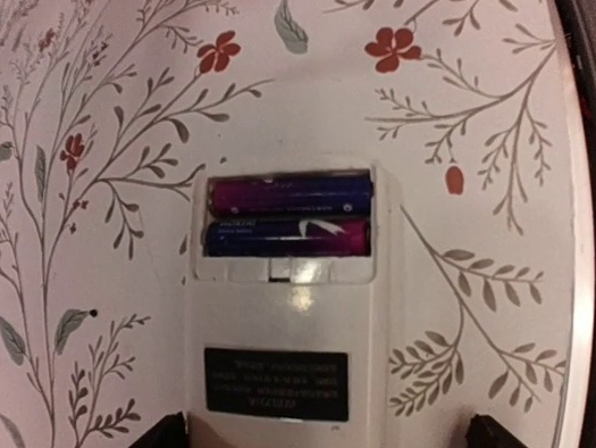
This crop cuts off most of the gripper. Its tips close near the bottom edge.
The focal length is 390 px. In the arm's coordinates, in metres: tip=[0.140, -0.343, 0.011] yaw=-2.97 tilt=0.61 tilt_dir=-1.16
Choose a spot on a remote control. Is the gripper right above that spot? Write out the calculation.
Remote control: at (286, 329)
Spot straight below the gripper: (328, 438)
Gap right in the picture: about -0.008 m
Gap up in the picture: about 0.030 m
Picture right, in the arm's axes = (cos(yaw), sin(yaw)) = (cos(-2.97), sin(-2.97)) = (-0.985, -0.171)
Picture up, in the arm's axes = (-sin(yaw), cos(yaw)) = (0.171, -0.985)
Move = gap right * picture right + gap up * picture up = -0.008 * (-0.985, -0.171) + 0.030 * (0.171, -0.985) = (0.013, -0.028) m
Goal = tip + move = (0.140, -0.343) + (0.013, -0.028) = (0.153, -0.371) m
Length of the move = sqrt(0.013^2 + (-0.028)^2) = 0.031 m
Lined up (within 0.02 m)? 0.031 >= 0.02, so no
